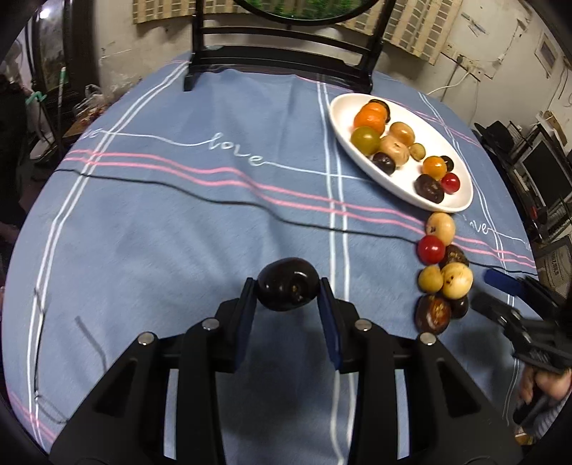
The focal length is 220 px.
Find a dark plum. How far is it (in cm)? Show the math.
Location: (287, 288)
Edge pixels: (257, 295), (317, 272)
Apparent size = sqrt((317 - 257)^2 + (295 - 272)^2) = 64 px
Real size: about 3.3 cm
Distance from the camera = focal length * real size / apparent size = 220 * 3.3 / 64 = 11.3 cm
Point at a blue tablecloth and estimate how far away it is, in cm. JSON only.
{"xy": [178, 214], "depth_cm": 18.1}
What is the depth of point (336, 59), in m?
0.34
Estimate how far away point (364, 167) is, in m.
0.23
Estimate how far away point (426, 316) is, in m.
0.16
